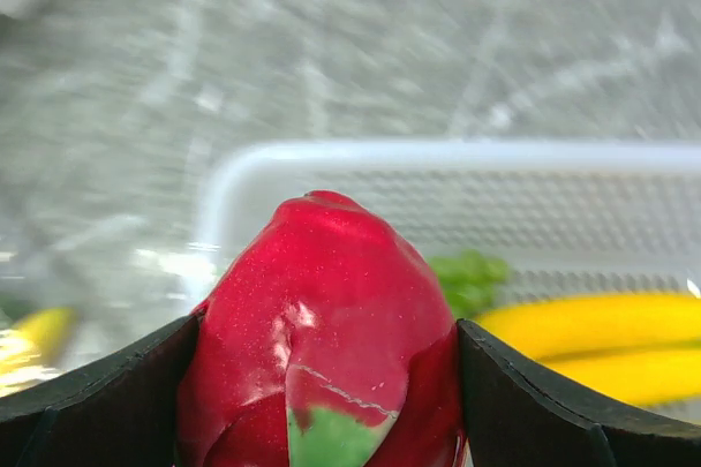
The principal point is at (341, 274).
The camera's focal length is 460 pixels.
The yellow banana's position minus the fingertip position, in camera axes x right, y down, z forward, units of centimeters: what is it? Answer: [15.8, 2.3, 12.5]
